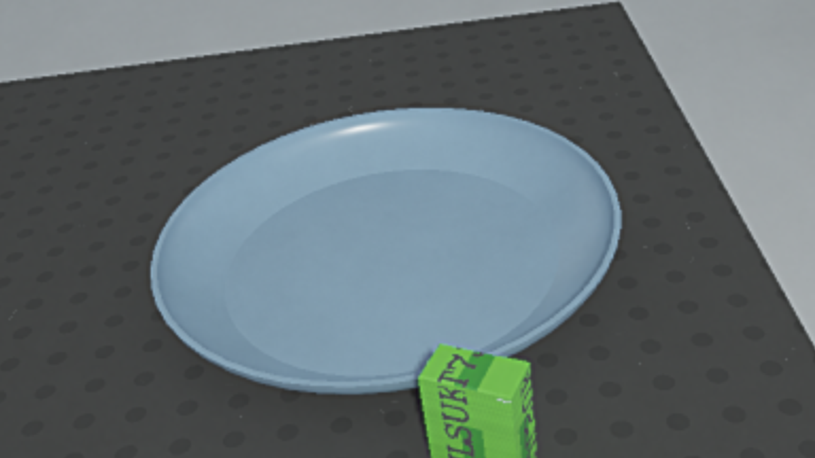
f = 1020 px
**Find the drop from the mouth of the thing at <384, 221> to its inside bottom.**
26 millimeters.

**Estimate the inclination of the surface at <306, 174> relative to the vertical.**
60 degrees.

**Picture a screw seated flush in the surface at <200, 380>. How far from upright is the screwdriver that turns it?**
0 degrees.

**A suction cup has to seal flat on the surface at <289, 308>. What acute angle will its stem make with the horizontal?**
90 degrees.

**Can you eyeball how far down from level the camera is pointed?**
35 degrees.

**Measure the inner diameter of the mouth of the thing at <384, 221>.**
247 millimeters.

